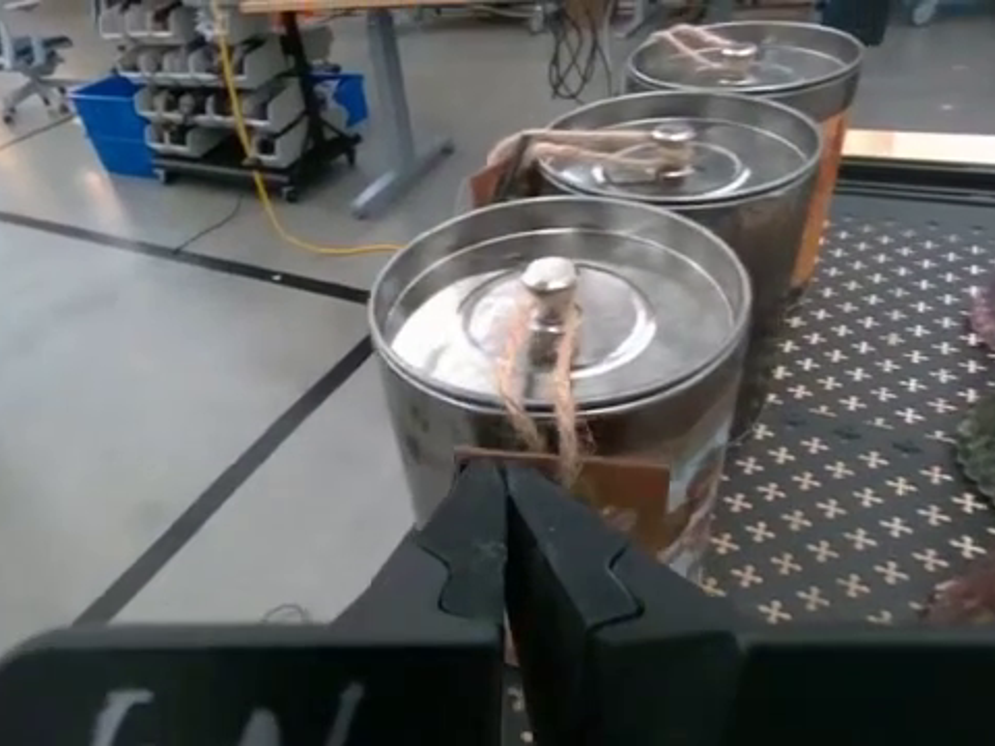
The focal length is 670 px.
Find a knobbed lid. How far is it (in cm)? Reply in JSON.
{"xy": [624, 247], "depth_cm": 14.8}
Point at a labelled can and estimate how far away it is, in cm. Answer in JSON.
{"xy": [656, 272], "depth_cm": 14.1}
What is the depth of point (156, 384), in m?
1.953
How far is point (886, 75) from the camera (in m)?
3.036
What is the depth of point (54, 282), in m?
2.551
